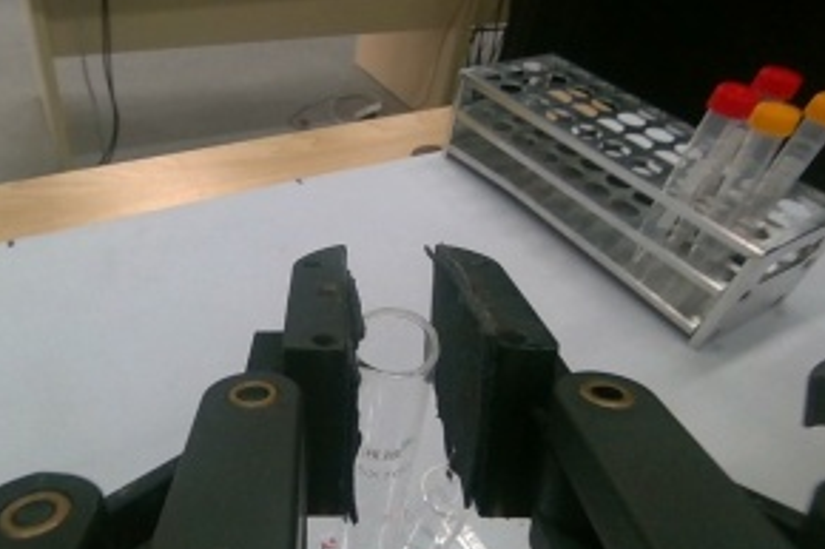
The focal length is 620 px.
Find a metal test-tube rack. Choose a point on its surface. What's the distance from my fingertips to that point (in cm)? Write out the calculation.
Where the fingertips would meet: pixel (381, 300), depth ≈ 11.2 cm
Metal test-tube rack: pixel (559, 137), depth ≈ 40.7 cm
Ahead = object depth − fingertip depth = 40.7 − 11.2 = 29.5 cm
Right of the fingertips ≈ 14.3 cm
Down from the fingertips ≈ -10.2 cm
Distance = √(ahead² + right² + down²) = √(29.5² + 14.3² + (-10.2)²) = 34.3 cm
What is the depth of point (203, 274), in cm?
37.5
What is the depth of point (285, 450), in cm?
6.3
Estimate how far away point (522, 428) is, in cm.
8.1
